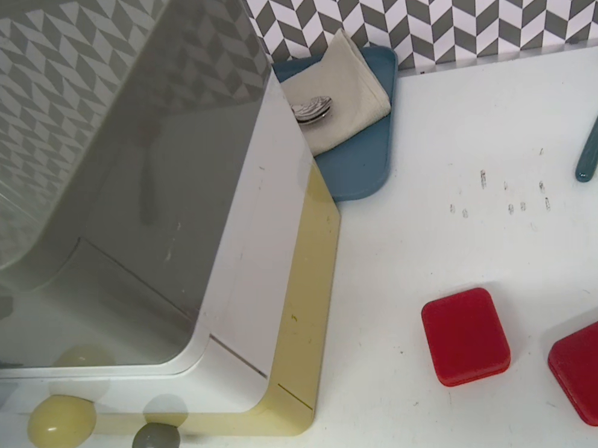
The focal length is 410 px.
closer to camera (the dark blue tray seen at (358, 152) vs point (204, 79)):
point (204, 79)
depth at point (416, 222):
359 millimetres
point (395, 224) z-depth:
366 millimetres
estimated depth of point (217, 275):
203 millimetres
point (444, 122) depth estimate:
416 millimetres
